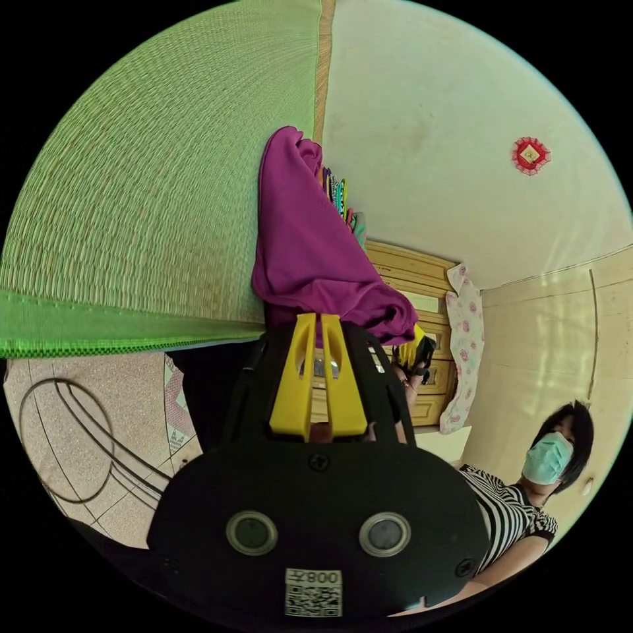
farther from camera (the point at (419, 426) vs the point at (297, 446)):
The point at (419, 426).
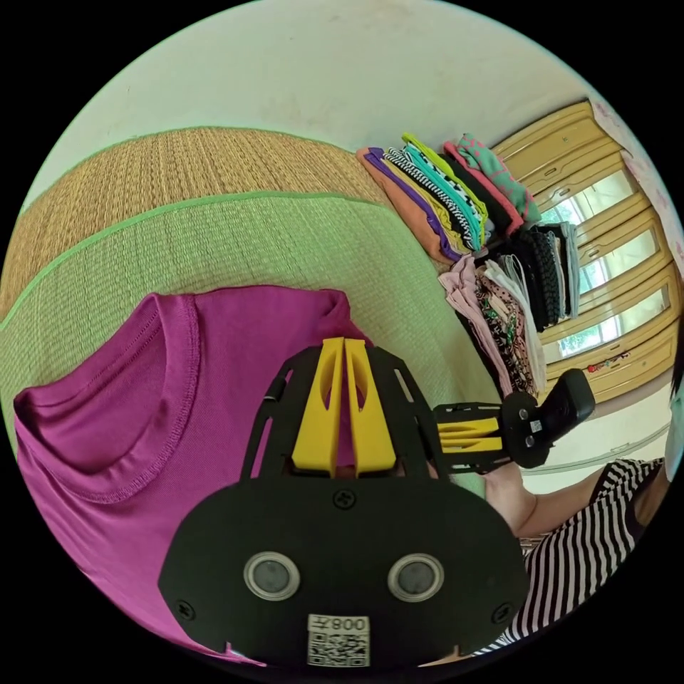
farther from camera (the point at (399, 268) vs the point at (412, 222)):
The point at (412, 222).
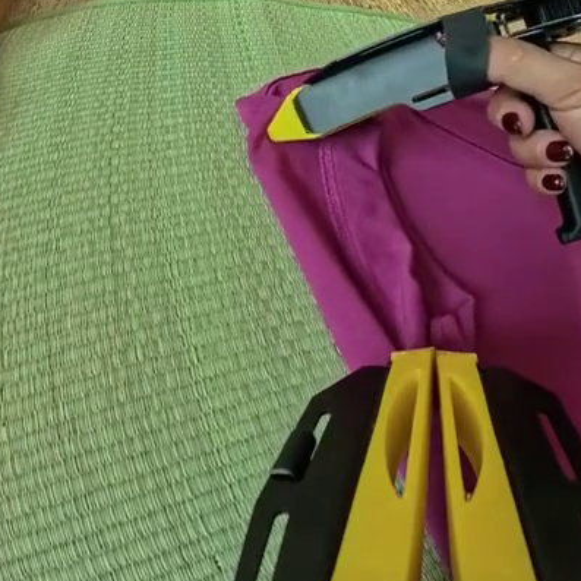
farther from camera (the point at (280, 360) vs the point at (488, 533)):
The point at (280, 360).
